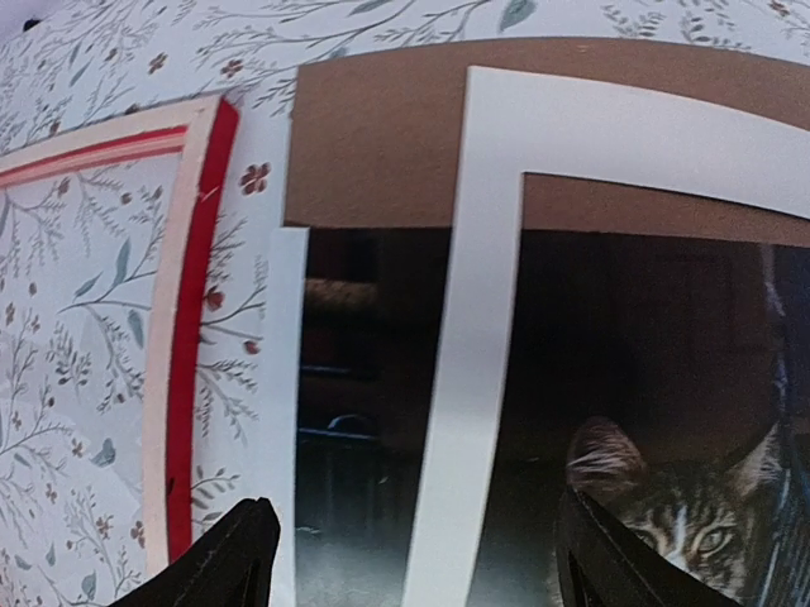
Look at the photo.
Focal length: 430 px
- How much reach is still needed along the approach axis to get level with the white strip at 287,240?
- 0.108 m
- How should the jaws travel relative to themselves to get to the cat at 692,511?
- right by 0.114 m, down by 0.046 m, forward by 0.022 m
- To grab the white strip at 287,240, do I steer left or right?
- left
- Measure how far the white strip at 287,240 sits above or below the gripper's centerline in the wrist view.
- up by 0.035 m
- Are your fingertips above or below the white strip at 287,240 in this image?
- below
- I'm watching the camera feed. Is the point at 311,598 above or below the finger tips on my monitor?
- below
